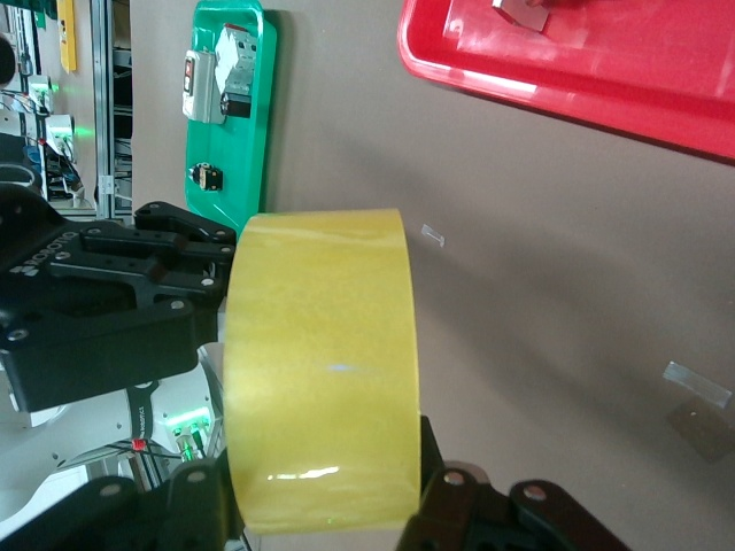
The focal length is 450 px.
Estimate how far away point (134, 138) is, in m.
1.209
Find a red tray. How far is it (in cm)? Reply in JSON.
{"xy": [639, 68], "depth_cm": 24.7}
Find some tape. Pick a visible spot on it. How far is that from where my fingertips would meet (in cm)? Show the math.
Where the fingertips would meet: at (341, 439), depth ≈ 16.4 cm
Tape: at (323, 431), depth ≈ 11.6 cm
Forward = object depth - fingertip depth = 11.6 - 16.4 = -4.8 cm
Right of the fingertips ≈ -0.2 cm
Down from the fingertips ≈ -1.9 cm
Distance = √(forward² + right² + down²) = √((-4.8)² + (-0.2)² + (-1.9)²) = 5.2 cm
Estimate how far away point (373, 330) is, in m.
0.121
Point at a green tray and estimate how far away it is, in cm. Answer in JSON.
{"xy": [233, 146], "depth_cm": 68.0}
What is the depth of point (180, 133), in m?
0.892
